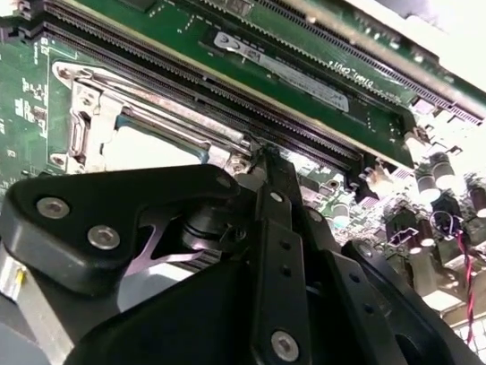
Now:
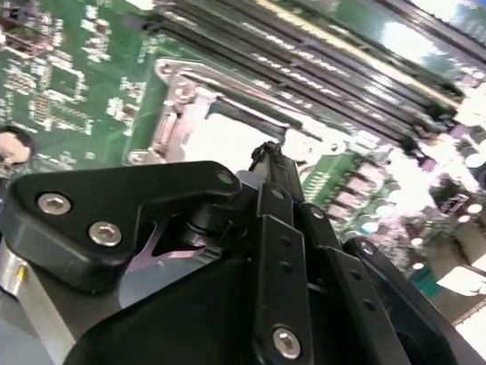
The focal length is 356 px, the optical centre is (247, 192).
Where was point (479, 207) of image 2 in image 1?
[432, 242]
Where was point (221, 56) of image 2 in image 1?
[120, 64]
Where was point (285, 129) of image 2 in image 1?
[208, 145]
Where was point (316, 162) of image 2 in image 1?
hidden
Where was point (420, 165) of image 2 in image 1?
[357, 201]
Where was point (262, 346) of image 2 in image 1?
on the gripper
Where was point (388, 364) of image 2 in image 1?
on the gripper
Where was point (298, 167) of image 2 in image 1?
hidden
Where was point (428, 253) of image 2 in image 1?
hidden
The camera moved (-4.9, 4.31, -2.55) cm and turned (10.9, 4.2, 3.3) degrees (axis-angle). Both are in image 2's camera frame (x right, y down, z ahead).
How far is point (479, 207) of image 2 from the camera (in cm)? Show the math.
In image 1: (432, 242)
Lens distortion: small
Corrected for the turn = (432, 242) rotated by (-10.9, -4.2, -3.3) degrees = (411, 300)
Shift in y = 300 − 207 = 93 px
Pixels from centre = 300 − 192 = 108 px
Depth = (focal length × move down − pixels from centre × move ahead) / shift = (356 × 4.31 − 108 × (-2.55)) / 93 = (1534.36 − (-275.4)) / 93 = 1809.76 / 93 = 19.5 cm
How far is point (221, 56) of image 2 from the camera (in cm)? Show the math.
In image 1: (120, 64)
Lens distortion: small
Corrected for the turn = (120, 64) rotated by (-10.9, -4.2, -3.3) degrees = (91, 142)
Shift in x = 91 − 221 = -130 px
Pixels from centre = 91 − 247 = -156 px
Depth = (focal length × move right − pixels from centre × move ahead) / shift = (356 × (-4.9) − (-156) × (-2.55)) / (-130) = (-1744.4 − 397.8) / (-130) = -2142.2 / (-130) = 16.5 cm
